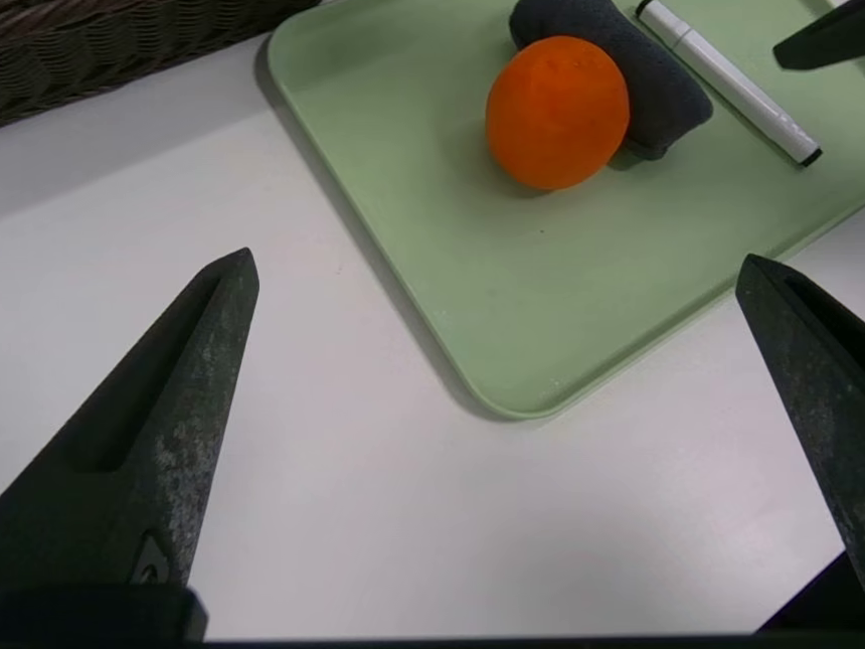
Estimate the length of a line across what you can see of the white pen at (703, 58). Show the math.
Physical size ~ 15.0 cm
Endpoints: (641, 3), (816, 159)
Size in pixels = sqrt((816 - 641)**2 + (159 - 3)**2) = 234 px
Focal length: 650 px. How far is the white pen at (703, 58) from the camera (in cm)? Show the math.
Depth = focal length * physical size / size in pixels = 650 * 15.0 / 234 = 41.7 cm
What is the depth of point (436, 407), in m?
0.32
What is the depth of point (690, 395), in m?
0.35
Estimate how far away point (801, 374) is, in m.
0.10
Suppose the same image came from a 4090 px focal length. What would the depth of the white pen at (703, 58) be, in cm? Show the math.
Depth = focal length * physical size / size in pixels = 4090 * 15.0 / 234 = 262.2 cm
